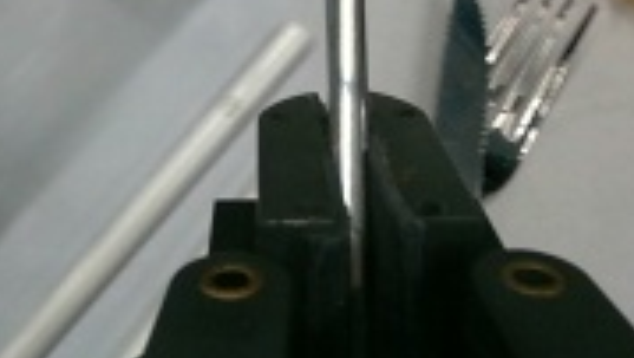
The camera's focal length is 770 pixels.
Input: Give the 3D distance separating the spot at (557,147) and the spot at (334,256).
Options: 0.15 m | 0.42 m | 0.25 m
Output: 0.15 m
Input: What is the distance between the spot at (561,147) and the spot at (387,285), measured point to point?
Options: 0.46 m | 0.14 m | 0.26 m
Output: 0.14 m
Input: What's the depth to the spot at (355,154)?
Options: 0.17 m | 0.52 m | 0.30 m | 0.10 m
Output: 0.10 m
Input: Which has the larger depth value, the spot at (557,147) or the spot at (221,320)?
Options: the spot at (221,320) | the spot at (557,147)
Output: the spot at (557,147)
